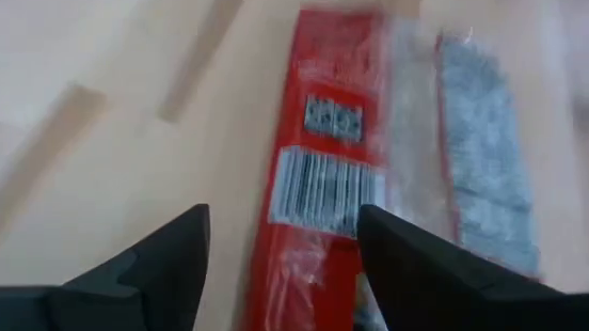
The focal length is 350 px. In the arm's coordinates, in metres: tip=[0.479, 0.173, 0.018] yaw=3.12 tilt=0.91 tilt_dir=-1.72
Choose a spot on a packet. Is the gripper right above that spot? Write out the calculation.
Packet: at (334, 192)
Where the gripper would land: (285, 223)
Error right in the image ~ 0.018 m
Error up in the image ~ 0.012 m
Image right, in the arm's axes = (cos(yaw), sin(yaw)) = (cos(3.12), sin(3.12)) = (-1.000, 0.022)
Image up, in the arm's axes = (-sin(yaw), cos(yaw)) = (-0.022, -1.000)
Move = error right * image right + error up * image up = 0.018 * (-1.000, 0.022) + 0.012 * (-0.022, -1.000) = (-0.018, -0.012) m
New position = tip + move = (0.479, 0.173) + (-0.018, -0.012) = (0.461, 0.161) m
Distance to move = sqrt((-0.018)**2 + (-0.012)**2) = 0.022 m
Lined up (within 0.02 m)? 0.022 >= 0.02, so no
